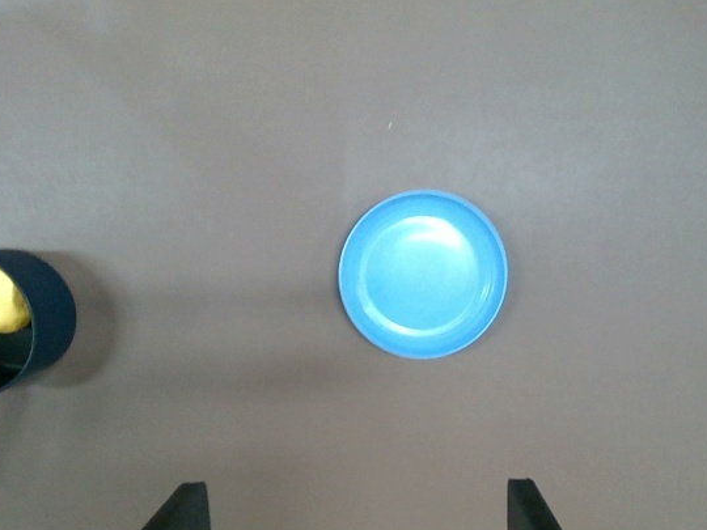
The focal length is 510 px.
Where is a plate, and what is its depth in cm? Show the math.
Pixel: (422, 262)
Opposite edges: (339, 274), (507, 274)
Size in the image = 507 - 339 = 168 px
Real size: about 19.6 cm
Distance = focal length * real size / size in the image = 510 * 19.6 / 168 = 59.5 cm
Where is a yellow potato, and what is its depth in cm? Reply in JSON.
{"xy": [3, 312], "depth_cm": 59.0}
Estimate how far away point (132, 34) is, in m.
0.579
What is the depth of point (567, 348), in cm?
62.5
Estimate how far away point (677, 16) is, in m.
0.562
